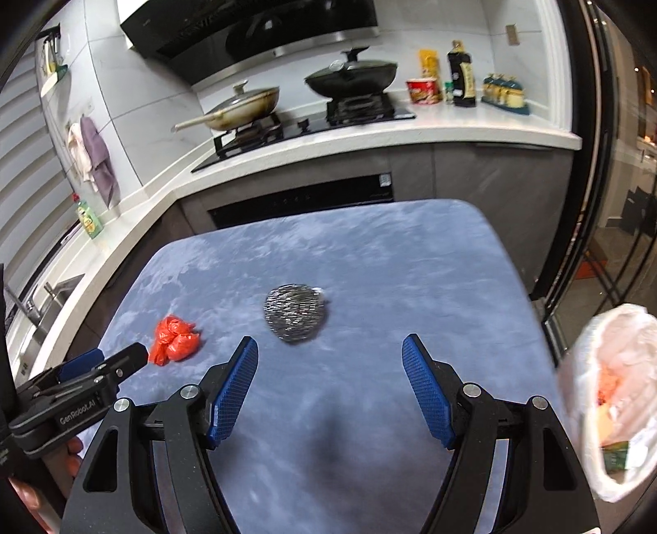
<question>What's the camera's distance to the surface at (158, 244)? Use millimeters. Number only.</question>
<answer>641</answer>
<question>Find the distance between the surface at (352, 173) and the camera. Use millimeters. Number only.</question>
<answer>633</answer>
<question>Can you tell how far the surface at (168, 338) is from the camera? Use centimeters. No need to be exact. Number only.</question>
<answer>26</answer>
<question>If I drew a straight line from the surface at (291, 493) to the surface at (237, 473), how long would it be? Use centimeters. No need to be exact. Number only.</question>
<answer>5</answer>
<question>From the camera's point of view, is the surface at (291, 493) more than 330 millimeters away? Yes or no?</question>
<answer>No</answer>
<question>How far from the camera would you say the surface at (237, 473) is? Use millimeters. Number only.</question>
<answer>166</answer>
